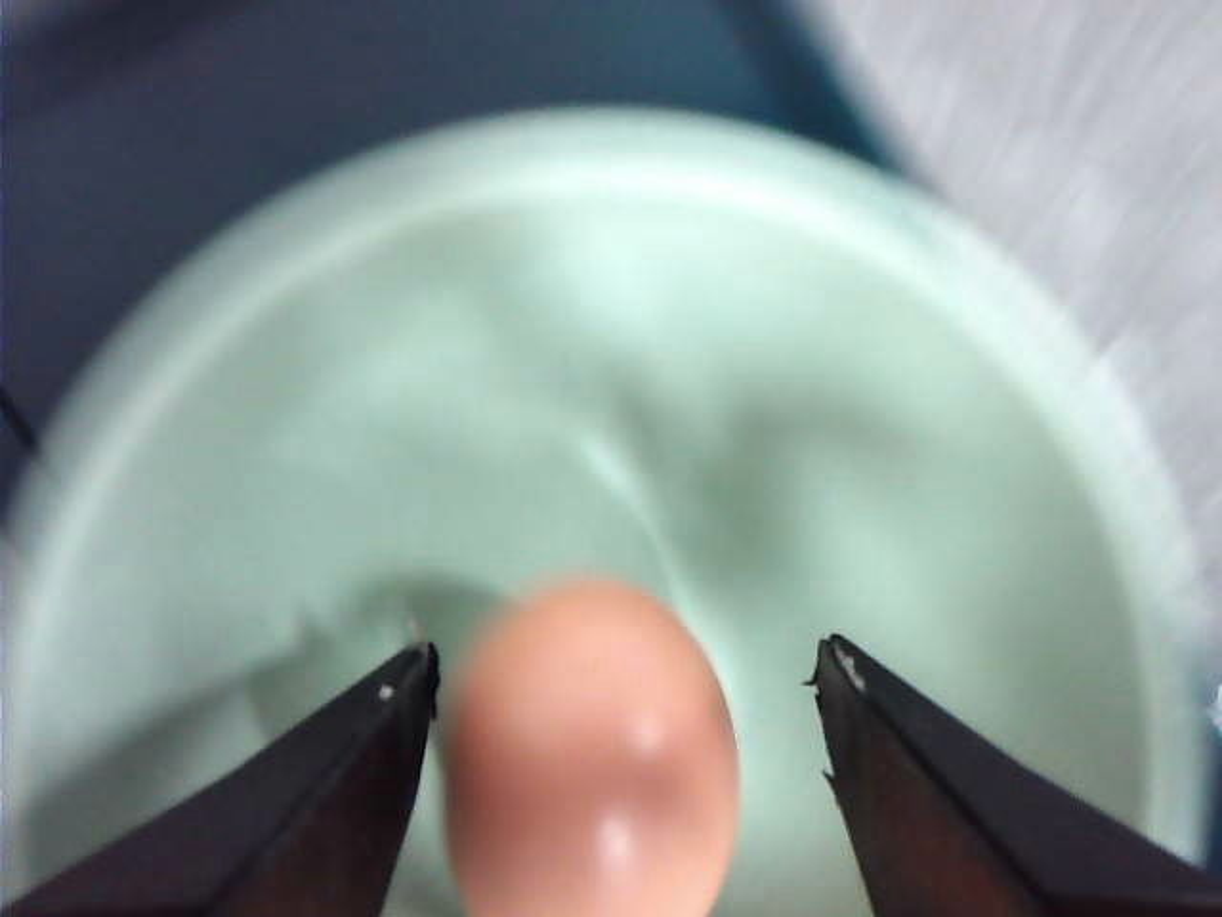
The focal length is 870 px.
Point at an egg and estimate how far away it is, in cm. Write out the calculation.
Location: (592, 753)
Opposite edges: (443, 748), (736, 748)
Size in the image = 736 - 443 = 293 px
True size: about 3.8 cm
Distance from the camera = focal length * true size / size in the image = 870 * 3.8 / 293 = 11.3 cm
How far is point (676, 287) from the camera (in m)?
0.153
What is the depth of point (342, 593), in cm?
14.7
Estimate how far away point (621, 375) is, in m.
0.154
